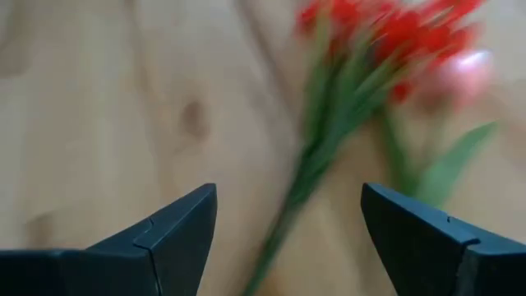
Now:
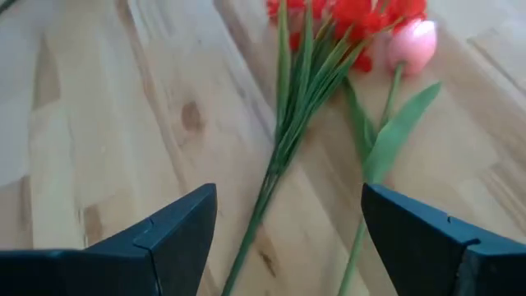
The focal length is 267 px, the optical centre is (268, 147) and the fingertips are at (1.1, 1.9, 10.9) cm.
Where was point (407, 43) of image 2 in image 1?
[453, 74]
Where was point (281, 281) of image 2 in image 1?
out of view
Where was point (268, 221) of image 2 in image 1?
[282, 260]
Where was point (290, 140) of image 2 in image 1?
[317, 163]
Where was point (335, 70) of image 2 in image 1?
[378, 89]
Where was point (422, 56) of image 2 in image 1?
[470, 88]
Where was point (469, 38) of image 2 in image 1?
[517, 79]
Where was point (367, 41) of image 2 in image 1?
[412, 65]
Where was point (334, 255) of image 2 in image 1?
out of view
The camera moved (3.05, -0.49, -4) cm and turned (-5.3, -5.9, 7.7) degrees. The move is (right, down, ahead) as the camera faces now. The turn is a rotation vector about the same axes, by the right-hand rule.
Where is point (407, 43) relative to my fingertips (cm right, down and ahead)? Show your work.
In image 1: (453, 74)
Lens distortion: small
Without the rotation = (453, 74) rotated by (5.3, 5.9, -7.7) degrees = (490, 10)
Parallax in x = 490 - 407 = 83 px
Pixels from centre = 490 - 268 = 222 px
Depth = (focal length * move right - pixels from centre * move ahead) / parallax = (267 * 3.05 - 222 * (-4)) / 83 = (814.35 - (-888)) / 83 = 1702.35 / 83 = 20.5 cm
Right of the camera: about 10.8 cm
Down from the camera: about -8.1 cm
From the fingertips = (right, down, depth) - fingertips = (10.8, -8.1, 20.5) - (1.1, 1.9, 10.9) = (9.7, -10.0, 9.6) cm
Is that point where the fingertips would close? no
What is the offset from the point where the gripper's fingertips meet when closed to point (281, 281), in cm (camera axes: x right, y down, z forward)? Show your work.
In image 1: out of view, so can't triangulate
Estimated depth: about 17.6 cm
Right of the camera = (x - centre x) * depth / focal length = (281 - 268) * 17.6 / 267 = 0.9 cm
Down from the camera = (y - centre y) * depth / focal length = (281 - 147) * 17.6 / 267 = 8.8 cm
From the fingertips = (right, down, depth) - fingertips = (0.9, 8.8, 17.6) - (1.1, 1.9, 10.9) = (-0.2, 6.9, 6.7) cm
Is that point where the fingertips would close? no
